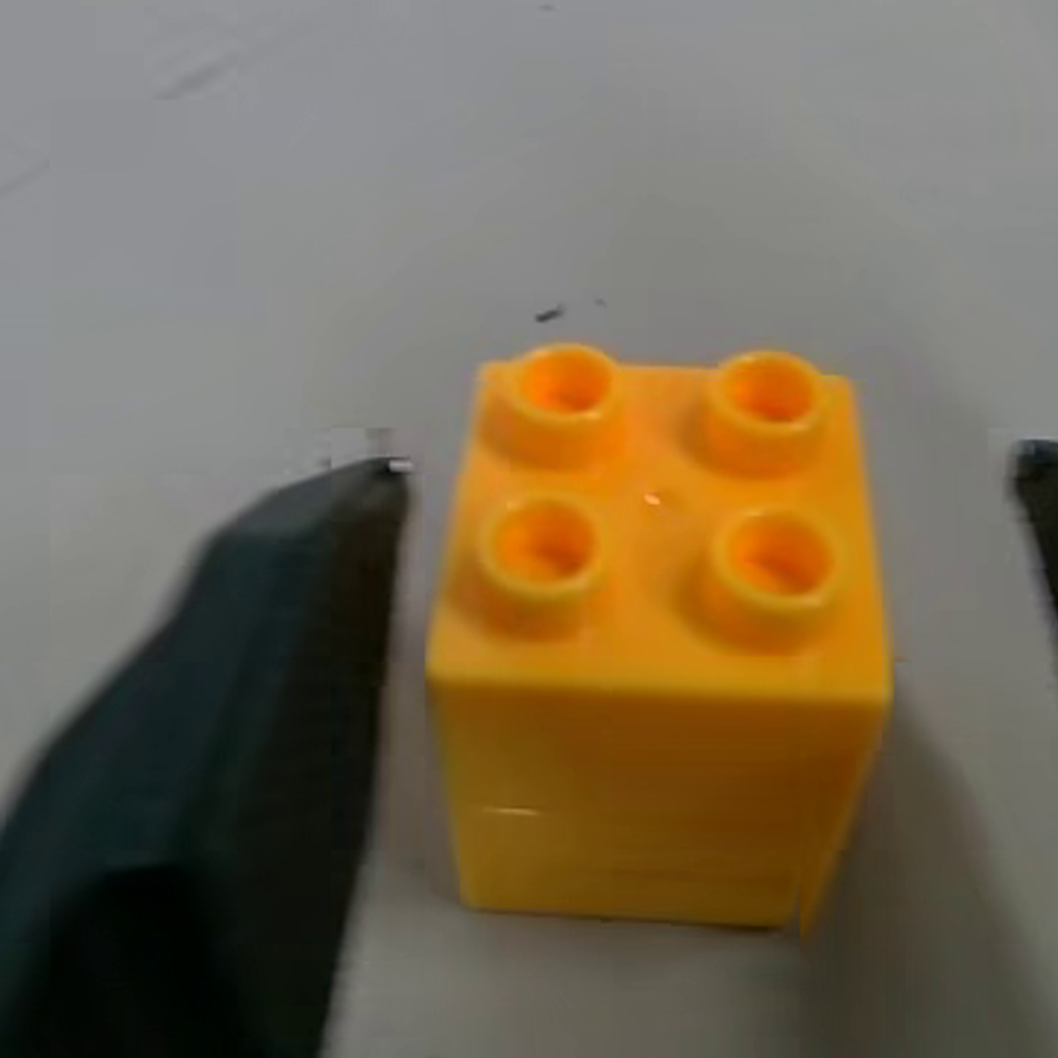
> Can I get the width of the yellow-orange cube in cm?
About 3.0 centimeters.
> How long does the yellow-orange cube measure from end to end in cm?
About 4.5 centimeters.
